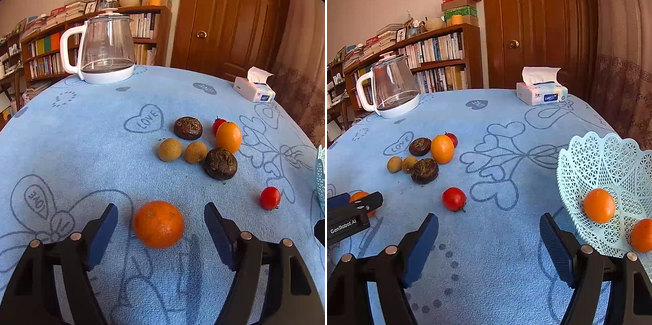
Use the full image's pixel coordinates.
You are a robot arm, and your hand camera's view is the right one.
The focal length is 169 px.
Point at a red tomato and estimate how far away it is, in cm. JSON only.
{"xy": [454, 198], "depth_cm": 18.4}
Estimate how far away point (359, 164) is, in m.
0.274
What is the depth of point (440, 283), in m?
0.128
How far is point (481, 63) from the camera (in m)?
1.091
